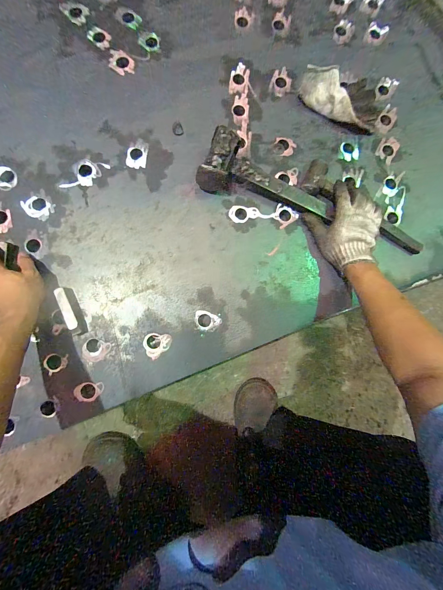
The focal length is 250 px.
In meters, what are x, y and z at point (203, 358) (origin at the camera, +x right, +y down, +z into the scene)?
(-0.034, 0.117, 0.461)

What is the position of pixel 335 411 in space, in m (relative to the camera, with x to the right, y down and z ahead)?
(0.283, 0.289, 0.621)

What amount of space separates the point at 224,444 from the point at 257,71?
80.6cm

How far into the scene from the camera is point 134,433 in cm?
57.3

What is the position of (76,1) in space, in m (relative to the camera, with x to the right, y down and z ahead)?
(-0.283, -0.574, 0.489)

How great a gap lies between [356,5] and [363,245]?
1.844 ft

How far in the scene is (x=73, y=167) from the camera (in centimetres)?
46.6

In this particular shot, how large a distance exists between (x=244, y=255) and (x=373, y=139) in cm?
37.9

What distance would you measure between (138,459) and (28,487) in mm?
254

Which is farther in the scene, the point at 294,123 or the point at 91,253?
the point at 294,123

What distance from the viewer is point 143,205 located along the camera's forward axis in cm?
47.4

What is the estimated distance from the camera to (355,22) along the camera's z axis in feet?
1.796

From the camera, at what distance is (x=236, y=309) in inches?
18.72

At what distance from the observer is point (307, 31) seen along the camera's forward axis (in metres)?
0.541

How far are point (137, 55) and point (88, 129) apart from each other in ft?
0.609

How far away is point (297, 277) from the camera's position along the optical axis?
1.584 ft

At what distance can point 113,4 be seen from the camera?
500 millimetres

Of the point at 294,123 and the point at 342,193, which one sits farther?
the point at 294,123

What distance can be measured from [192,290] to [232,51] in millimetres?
503

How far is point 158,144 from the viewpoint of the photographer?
485mm
